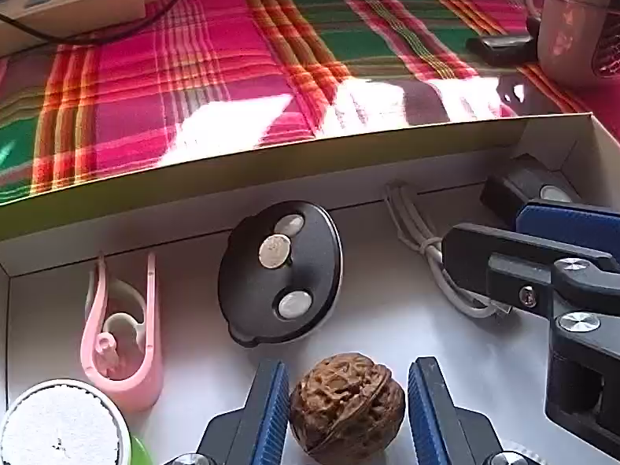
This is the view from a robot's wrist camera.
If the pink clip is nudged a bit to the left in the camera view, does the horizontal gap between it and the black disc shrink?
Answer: no
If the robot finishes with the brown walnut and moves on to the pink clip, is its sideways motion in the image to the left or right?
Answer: left
